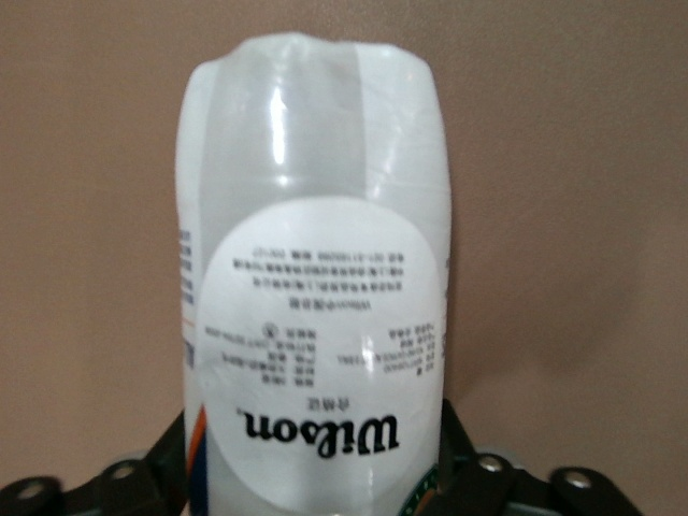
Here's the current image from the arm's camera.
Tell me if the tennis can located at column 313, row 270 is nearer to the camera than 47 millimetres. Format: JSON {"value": false}
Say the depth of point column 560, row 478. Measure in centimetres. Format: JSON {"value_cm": 9.9}
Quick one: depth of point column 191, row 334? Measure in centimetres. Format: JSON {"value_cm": 10.3}
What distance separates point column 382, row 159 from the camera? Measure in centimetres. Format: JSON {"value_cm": 10.2}
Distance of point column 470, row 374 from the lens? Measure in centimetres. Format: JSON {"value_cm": 16.4}
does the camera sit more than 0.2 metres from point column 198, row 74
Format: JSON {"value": false}
